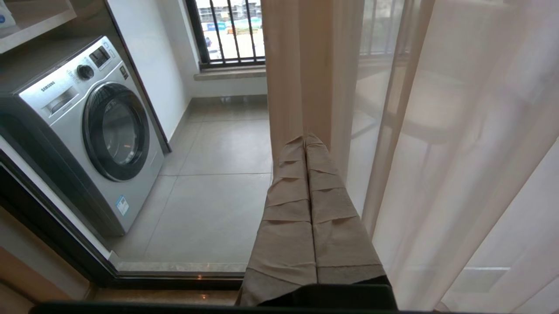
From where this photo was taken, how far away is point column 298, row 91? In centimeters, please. 34.4 cm.
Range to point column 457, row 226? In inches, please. 23.0 in.
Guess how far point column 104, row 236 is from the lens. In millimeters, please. 1351 mm.
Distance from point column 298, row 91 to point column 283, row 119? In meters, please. 0.048 m.
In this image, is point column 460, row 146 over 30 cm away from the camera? Yes.
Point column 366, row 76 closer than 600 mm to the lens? Yes.
